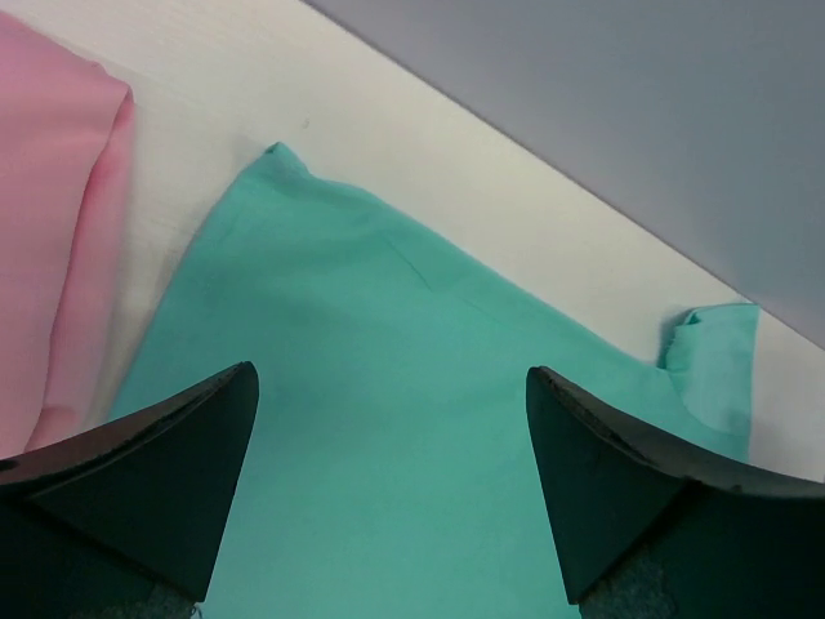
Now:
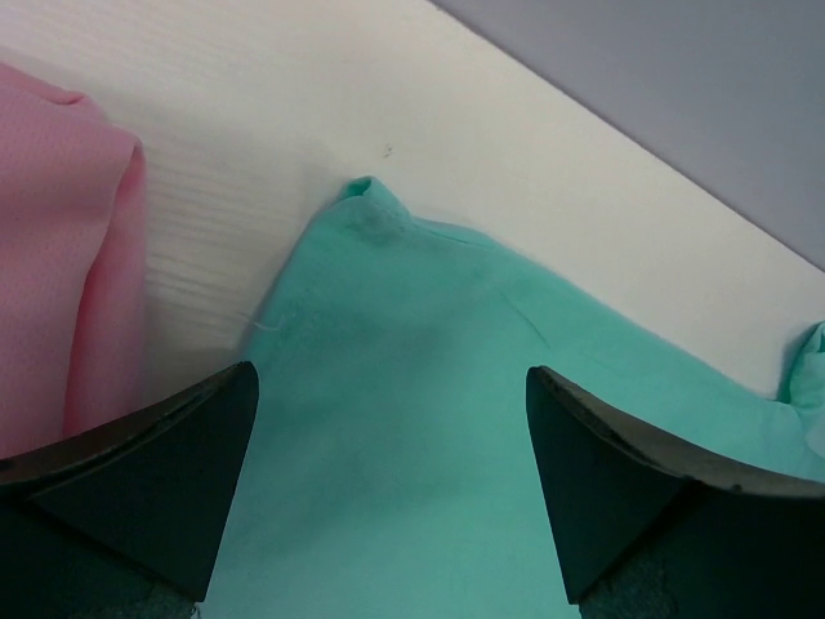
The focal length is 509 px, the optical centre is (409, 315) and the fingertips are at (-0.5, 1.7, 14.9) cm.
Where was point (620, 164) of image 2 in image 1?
[502, 158]
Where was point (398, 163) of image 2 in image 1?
[315, 134]
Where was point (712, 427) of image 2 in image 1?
[591, 379]
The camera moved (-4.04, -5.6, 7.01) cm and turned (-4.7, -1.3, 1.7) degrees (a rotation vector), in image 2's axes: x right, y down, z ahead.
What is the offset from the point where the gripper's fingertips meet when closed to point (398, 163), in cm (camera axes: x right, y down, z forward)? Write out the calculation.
In image 1: (315, 134)
Lens distortion: small
With the camera's turn undone = (315, 134) rotated by (4.7, 1.3, -1.7) degrees = (318, 89)
Parallax in x = 318 − 398 = -80 px
Pixels from centre = 318 − 409 = -91 px
Depth = (focal length × move right − pixels from centre × move ahead) ÷ parallax = (509 × (-4.04) − (-91) × 7.01) ÷ (-80) = (-2056.36 − (-637.91)) ÷ (-80) = -1418.45 ÷ (-80) = 17.7 cm
Right of the camera = (x − centre x) × depth ÷ focal length = (398 − 409) × 17.7 ÷ 509 = -0.4 cm
Down from the camera = (y − centre y) × depth ÷ focal length = (163 − 315) × 17.7 ÷ 509 = -5.3 cm
Offset = (right, down, depth) − fingertips = (-0.4, -5.3, 17.7) − (-0.5, 1.7, 14.9) = (0.1, -7.0, 2.8) cm
Between the fingers? no
